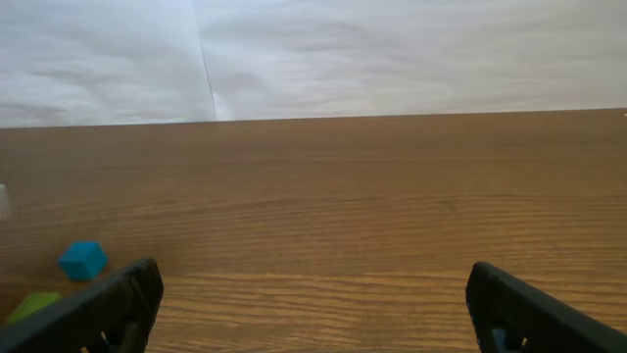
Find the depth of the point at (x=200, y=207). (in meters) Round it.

0.41 m

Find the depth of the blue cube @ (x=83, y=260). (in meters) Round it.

0.31 m

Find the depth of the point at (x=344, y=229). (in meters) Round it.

0.36 m

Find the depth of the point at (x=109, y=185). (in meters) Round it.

0.46 m

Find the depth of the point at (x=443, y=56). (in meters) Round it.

0.55 m

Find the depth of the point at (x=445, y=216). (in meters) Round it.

0.37 m

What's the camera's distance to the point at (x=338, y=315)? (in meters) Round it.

0.28 m

